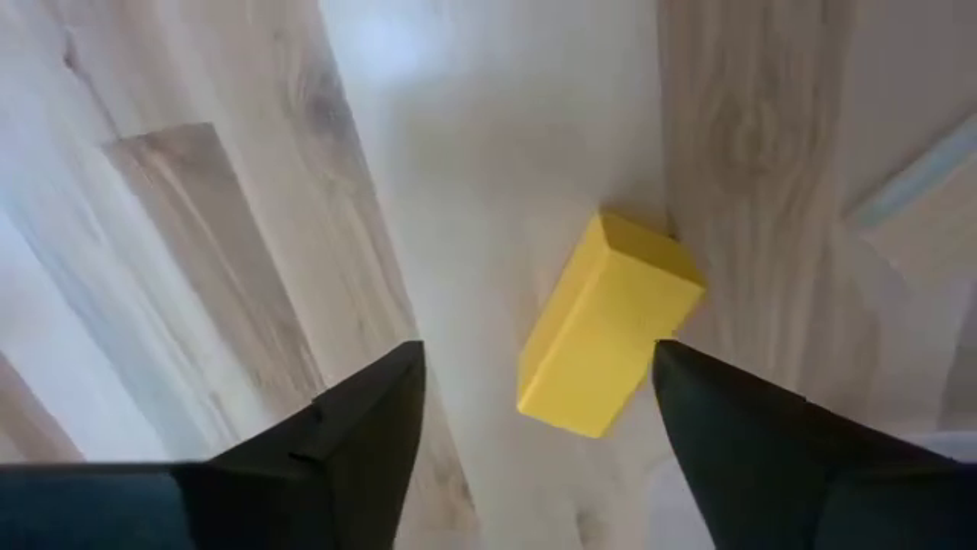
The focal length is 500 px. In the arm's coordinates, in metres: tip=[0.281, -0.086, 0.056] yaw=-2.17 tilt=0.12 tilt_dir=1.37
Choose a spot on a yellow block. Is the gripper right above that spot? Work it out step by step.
Yellow block: pixel (606, 324)
Going straight down, the gripper lands at: (544, 273)
Offset right in the image ≈ 0.017 m
Offset up in the image ≈ -0.002 m
Image right, in the arm's axes = (cos(yaw), sin(yaw)) = (cos(-2.17), sin(-2.17)) = (-0.564, -0.826)
Image up, in the arm's axes = (-sin(yaw), cos(yaw)) = (0.826, -0.564)
Move = offset right · image right + offset up · image up = 0.017 · (-0.564, -0.826) + (-0.002) · (0.826, -0.564) = (-0.011, -0.013) m
Target = tip + move = (0.281, -0.086) + (-0.011, -0.013) = (0.270, -0.099) m
Distance to move = √((-0.011)² + (-0.013)²) = 0.017 m
Lined up (within 0.02 m)? 0.017 < 0.02, so yes
